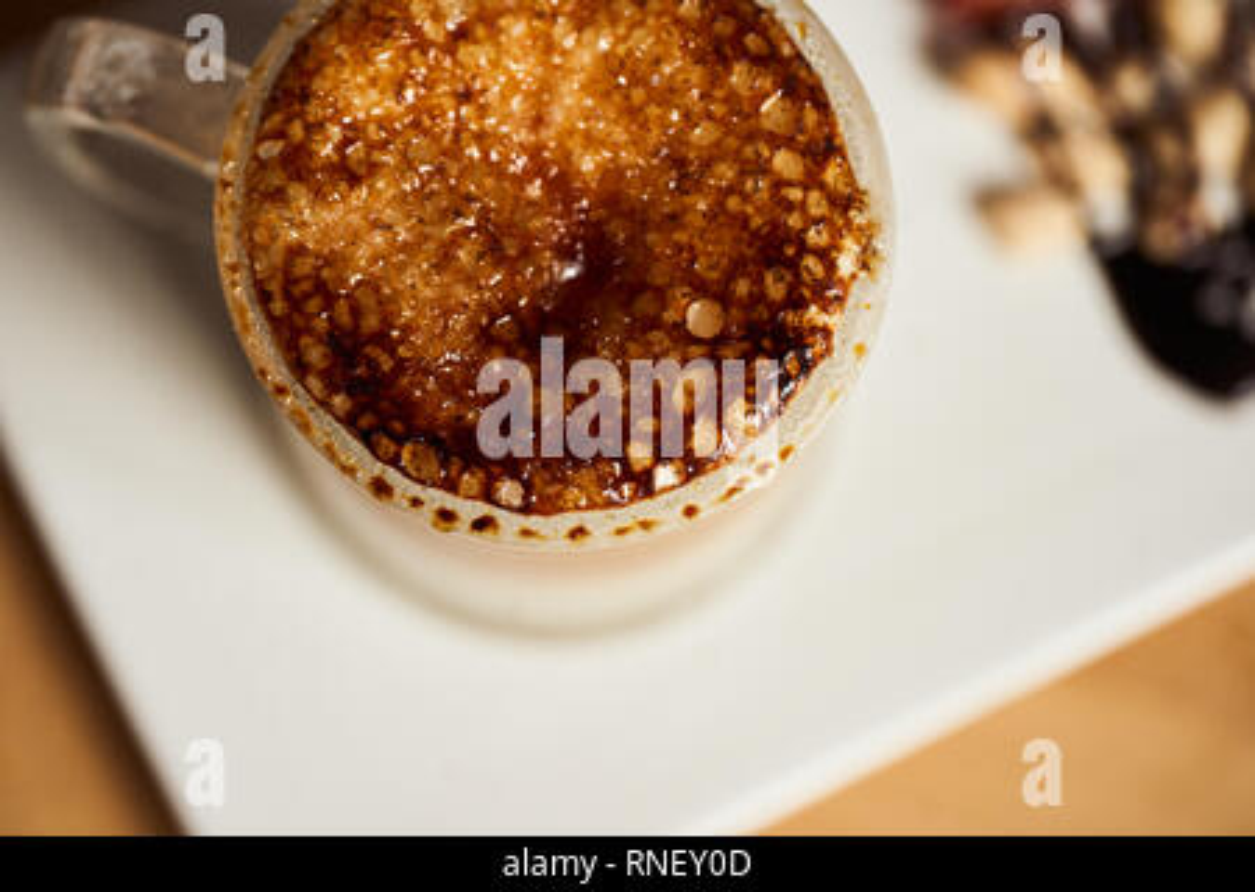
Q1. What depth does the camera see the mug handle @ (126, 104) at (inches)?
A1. 9.7 inches

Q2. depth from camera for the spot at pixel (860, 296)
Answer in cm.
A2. 22.7 centimeters

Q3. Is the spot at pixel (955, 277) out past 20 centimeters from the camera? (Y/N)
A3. Y

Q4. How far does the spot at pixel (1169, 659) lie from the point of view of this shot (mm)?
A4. 299 millimeters

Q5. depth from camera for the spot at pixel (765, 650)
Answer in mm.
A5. 271 millimeters

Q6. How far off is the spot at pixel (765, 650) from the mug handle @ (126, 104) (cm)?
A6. 11.0 centimeters

